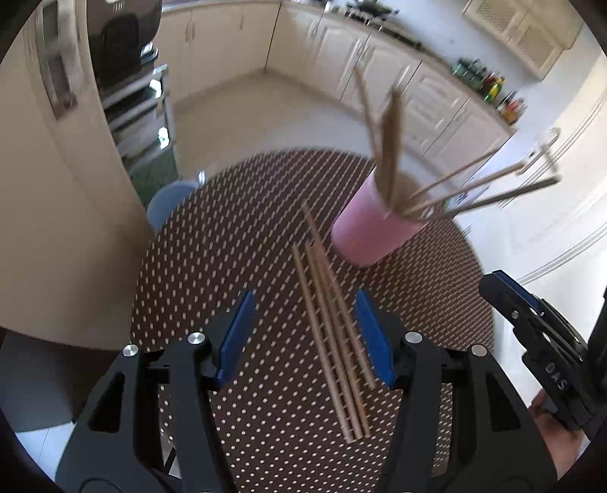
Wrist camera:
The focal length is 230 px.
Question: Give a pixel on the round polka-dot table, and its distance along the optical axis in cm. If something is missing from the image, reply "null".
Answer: (x=235, y=243), 26 cm

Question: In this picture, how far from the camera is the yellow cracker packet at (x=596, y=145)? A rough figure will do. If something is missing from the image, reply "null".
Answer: null

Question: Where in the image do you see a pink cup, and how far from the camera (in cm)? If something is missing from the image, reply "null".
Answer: (x=374, y=235), 23 cm

